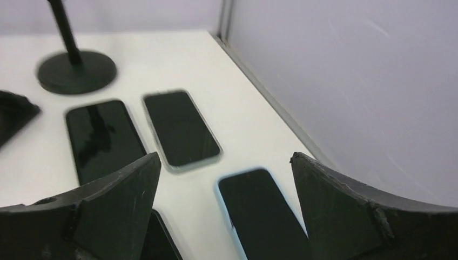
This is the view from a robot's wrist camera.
Give me the side offset to the black disc at (x=66, y=78), measured from the fingertips. Give it in m. Answer: 0.243 m left
how far left or right do the fingers have to go to be in line with the phone at (x=107, y=146)
Give it in m. Answer: 0.146 m left
Estimate how far from the lens the phone at (x=107, y=146) is. Give it in m. Answer: around 0.284 m
